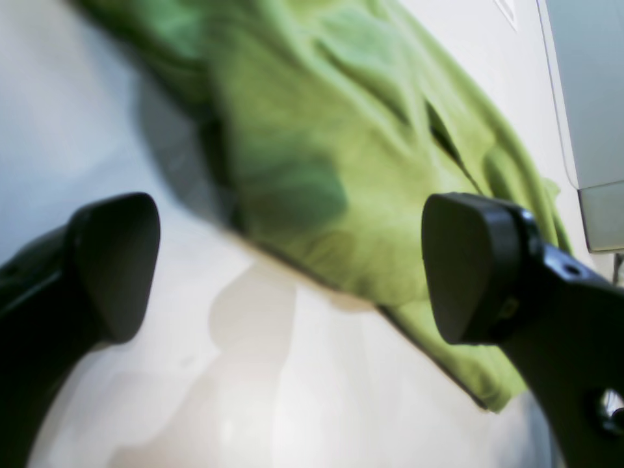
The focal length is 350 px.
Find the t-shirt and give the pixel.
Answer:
(330, 130)

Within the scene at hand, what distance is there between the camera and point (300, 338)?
149mm

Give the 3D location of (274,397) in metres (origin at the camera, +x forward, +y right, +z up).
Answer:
(0.136, -0.015, -0.064)

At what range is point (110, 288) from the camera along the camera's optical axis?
2.76 inches

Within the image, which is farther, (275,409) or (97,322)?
(275,409)

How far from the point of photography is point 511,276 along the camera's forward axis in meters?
0.067

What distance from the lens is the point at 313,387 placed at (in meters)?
0.150

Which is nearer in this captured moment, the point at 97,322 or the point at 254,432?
the point at 97,322

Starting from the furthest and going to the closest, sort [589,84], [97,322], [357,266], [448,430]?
[589,84] → [448,430] → [357,266] → [97,322]

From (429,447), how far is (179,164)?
0.652 ft

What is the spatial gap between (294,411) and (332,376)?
0.080 feet

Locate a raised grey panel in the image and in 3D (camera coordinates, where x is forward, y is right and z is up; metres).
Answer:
(609,97), at (0.577, 0.474, 0.218)

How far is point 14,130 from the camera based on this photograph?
0.309ft

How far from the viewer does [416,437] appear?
0.630 feet

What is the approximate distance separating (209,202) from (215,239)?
0.014 metres

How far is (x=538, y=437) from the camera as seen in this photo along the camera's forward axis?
311 millimetres

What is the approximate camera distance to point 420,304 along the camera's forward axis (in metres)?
0.192

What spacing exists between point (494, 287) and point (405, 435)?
0.153 m

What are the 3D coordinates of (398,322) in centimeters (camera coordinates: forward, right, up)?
(19.3, 4.7, -4.8)
